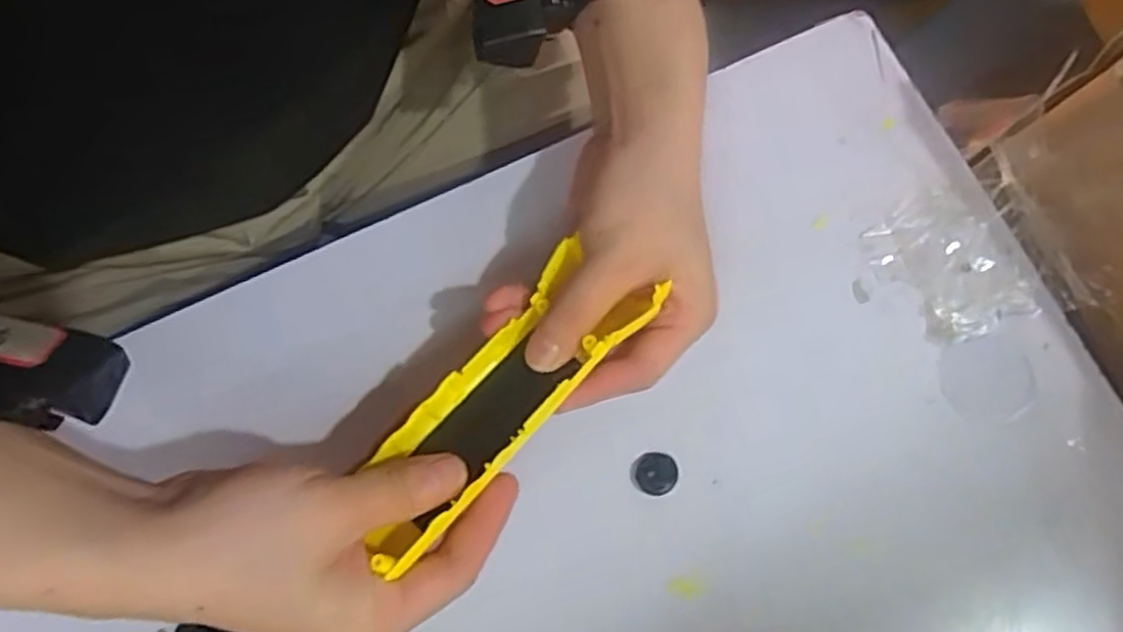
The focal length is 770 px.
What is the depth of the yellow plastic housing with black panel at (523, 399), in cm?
31.3
